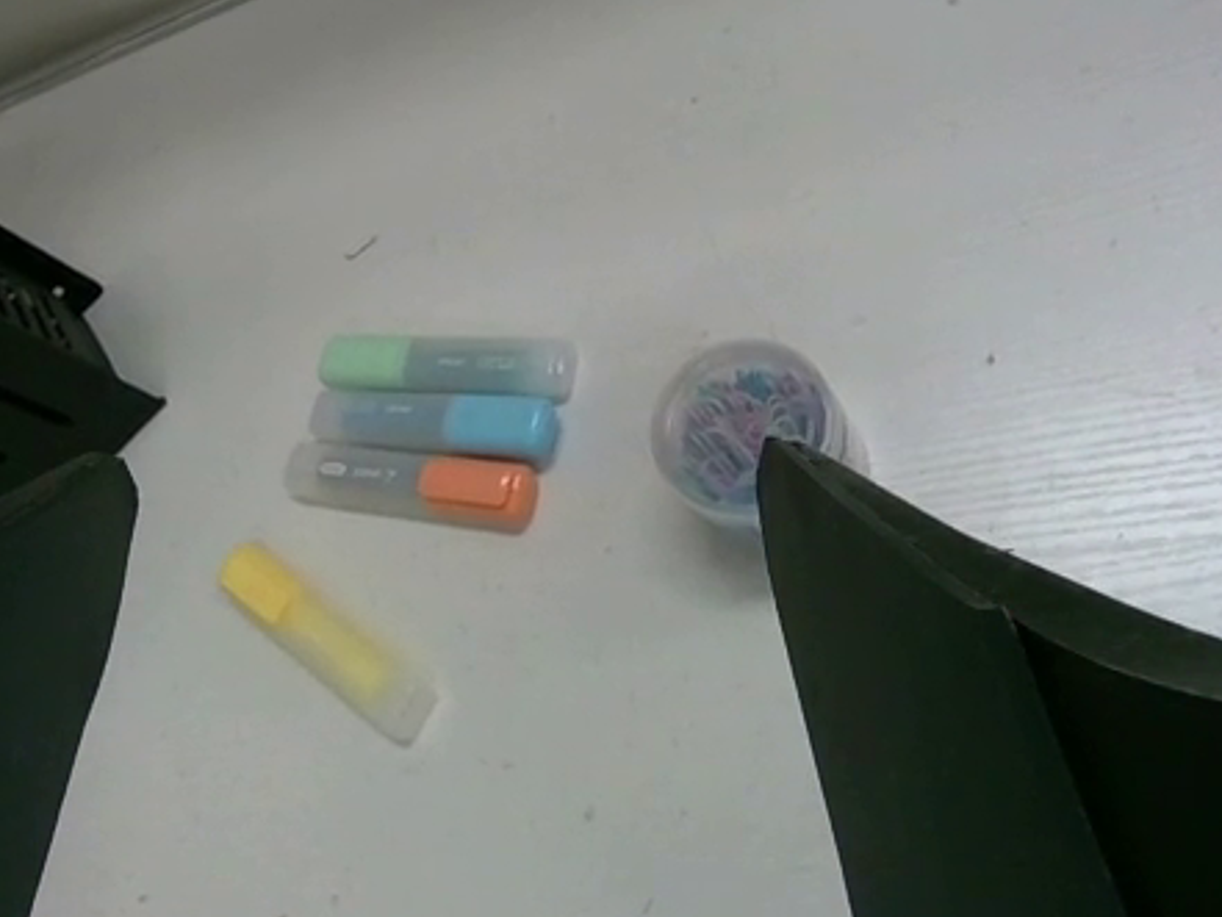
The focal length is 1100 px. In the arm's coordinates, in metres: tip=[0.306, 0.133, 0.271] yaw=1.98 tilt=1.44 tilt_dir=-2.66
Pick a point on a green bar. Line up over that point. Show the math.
Green bar: pixel (447, 367)
Going straight down, the gripper lands at: (857, 754)
Gap right in the image: about -0.131 m
Gap up in the image: about 0.159 m
Image right, in the arm's axes = (cos(yaw), sin(yaw)) = (cos(1.98), sin(1.98)) = (-0.398, 0.917)
Image up, in the arm's axes = (-sin(yaw), cos(yaw)) = (-0.917, -0.398)
Move = gap right * image right + gap up * image up = -0.131 * (-0.398, 0.917) + 0.159 * (-0.917, -0.398) = (-0.094, -0.183) m
Target = tip + move = (0.306, 0.133) + (-0.094, -0.183) = (0.212, -0.050) m
Length of the move = sqrt((-0.094)^2 + (-0.183)^2) = 0.206 m
Lined up already (within 0.02 m)? 0.206 >= 0.02, so no
